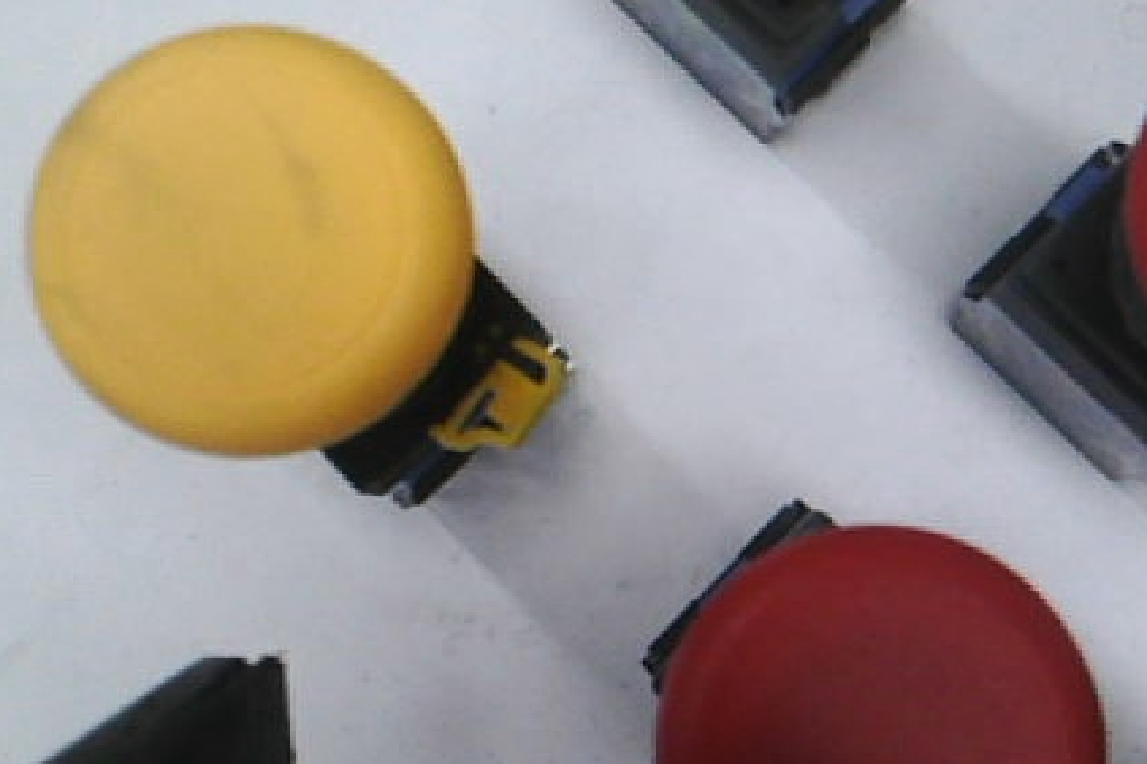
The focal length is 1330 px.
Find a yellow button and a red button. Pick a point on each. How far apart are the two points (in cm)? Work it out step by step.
Yellow button: at (250, 215), depth ≈ 11.5 cm
Red button: at (882, 724), depth ≈ 11.0 cm
Gap across the image ≈ 6.9 cm
Depth gap = 11.5 - 11.0 = 0.5 cm
Distance = sqrt(gap across the image^2 + depth gap^2) = sqrt(6.9^2 + 0.5^2) = 6.9 cm
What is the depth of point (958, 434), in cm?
18.9
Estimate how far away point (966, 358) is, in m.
0.190
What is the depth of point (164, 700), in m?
0.092
